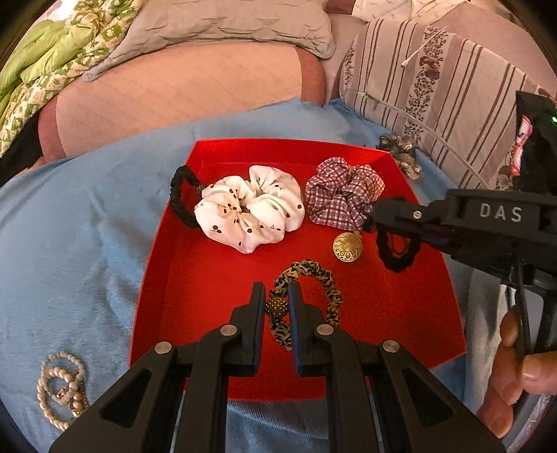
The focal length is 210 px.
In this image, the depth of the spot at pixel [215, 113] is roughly 16.9 inches.
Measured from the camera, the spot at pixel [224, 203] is 6.3 inches away.
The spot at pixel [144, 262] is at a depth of 6.6 inches.
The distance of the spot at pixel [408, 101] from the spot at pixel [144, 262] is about 22.1 inches.
